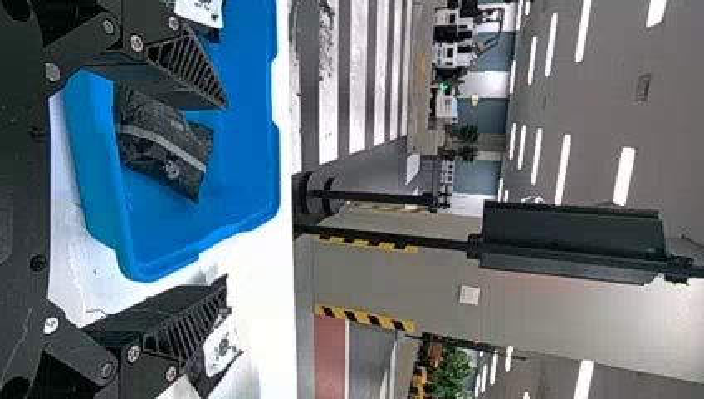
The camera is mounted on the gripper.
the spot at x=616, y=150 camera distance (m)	4.04
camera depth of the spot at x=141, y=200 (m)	0.36
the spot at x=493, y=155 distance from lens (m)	12.80
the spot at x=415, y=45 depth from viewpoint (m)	6.68
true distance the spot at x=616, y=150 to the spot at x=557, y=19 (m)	4.89
